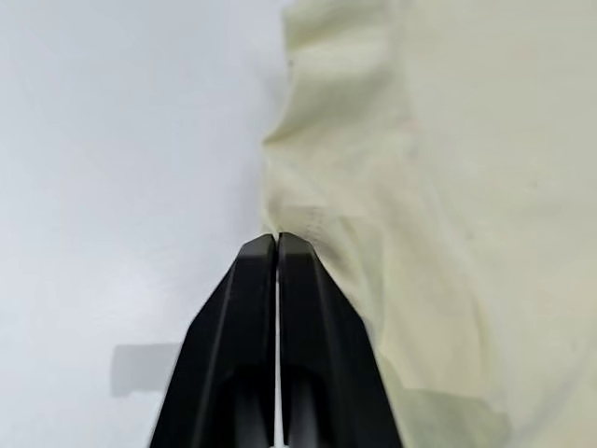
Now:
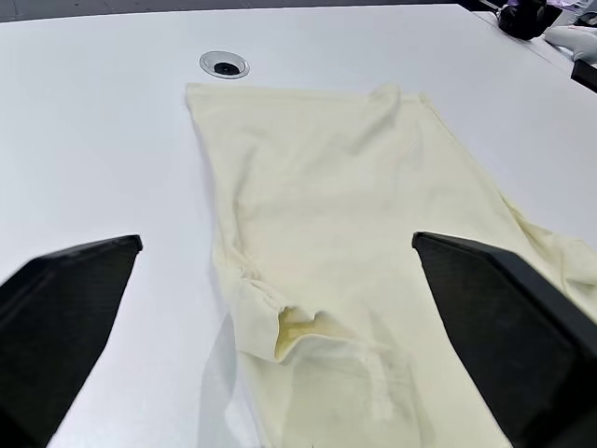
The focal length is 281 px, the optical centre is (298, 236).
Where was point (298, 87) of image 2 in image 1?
out of view
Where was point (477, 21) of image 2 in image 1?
out of view
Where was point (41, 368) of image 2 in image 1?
on the gripper
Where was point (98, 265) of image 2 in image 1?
on the gripper
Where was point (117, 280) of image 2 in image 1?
on the gripper
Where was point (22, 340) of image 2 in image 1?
on the gripper
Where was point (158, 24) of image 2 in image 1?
out of view
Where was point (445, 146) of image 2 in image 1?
out of view
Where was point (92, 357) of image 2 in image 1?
on the gripper
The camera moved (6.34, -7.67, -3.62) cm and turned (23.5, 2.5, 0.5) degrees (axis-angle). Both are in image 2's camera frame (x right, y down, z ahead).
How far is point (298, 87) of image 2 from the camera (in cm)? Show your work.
Match in image 1: out of view, so can't triangulate
Depth ≈ 37.5 cm
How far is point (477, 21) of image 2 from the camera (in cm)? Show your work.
Match in image 1: out of view, so can't triangulate
Depth ≈ 71.8 cm
